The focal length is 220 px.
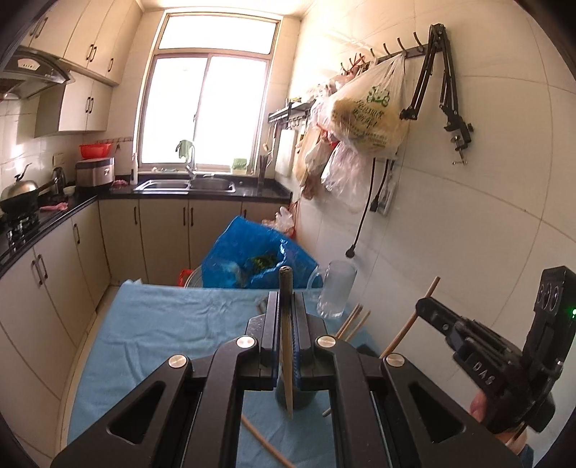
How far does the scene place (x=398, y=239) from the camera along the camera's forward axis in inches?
23.89

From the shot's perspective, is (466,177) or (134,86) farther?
(134,86)

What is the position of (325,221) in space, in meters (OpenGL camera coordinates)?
(0.190, 0.093, -1.060)

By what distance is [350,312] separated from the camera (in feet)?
2.063

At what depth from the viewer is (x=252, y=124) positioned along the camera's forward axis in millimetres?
1822

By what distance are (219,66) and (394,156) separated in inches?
74.22

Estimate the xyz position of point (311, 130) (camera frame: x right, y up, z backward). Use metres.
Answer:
(0.134, 0.583, -1.063)

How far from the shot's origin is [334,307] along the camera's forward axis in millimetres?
587

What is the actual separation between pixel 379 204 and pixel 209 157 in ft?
5.536

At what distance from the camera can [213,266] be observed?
79.1 centimetres

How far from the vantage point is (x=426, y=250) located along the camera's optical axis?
1.651 ft

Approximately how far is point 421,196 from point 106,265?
1.992 m

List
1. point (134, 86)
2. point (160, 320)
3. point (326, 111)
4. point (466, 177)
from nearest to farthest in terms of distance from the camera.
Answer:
point (466, 177) → point (160, 320) → point (326, 111) → point (134, 86)

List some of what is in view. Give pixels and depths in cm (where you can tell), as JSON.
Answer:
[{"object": "cloth", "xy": [257, 455]}, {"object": "cup", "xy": [295, 398]}, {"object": "wooden chopstick", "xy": [286, 346]}, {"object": "blue plastic bag", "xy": [252, 259], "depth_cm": 92.2}, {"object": "blue tablecloth", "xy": [173, 324], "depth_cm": 46.3}]

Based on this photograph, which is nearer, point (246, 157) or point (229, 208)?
point (229, 208)

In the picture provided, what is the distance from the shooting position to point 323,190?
1.085 m

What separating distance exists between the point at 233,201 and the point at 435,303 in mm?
1421

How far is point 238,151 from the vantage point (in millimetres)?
1904
